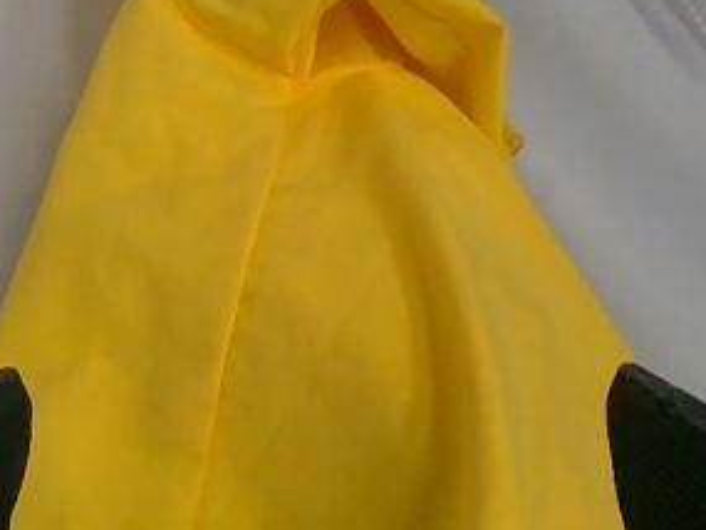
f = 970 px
What is the depth value of the point at (422,63) in millimetres?
Answer: Close to 367 millimeters.
Depth reading at the point at (652,345) in millimetres?
Answer: 478 millimeters or so.
If you stretched a string from the point at (149,494) straight to the point at (652,345), how long would it be in millimetres?
Answer: 293 millimeters or so.
What's farther from the viewpoint: the point at (187,305) or the point at (543,206)?
Answer: Probably the point at (543,206).
Depth estimate for the point at (627,466), please. (Unit: millimetres)
Answer: Around 143 millimeters.
What's the distance between the point at (543,206) and the point at (627,466) in millimetres?
Answer: Roughly 369 millimeters.
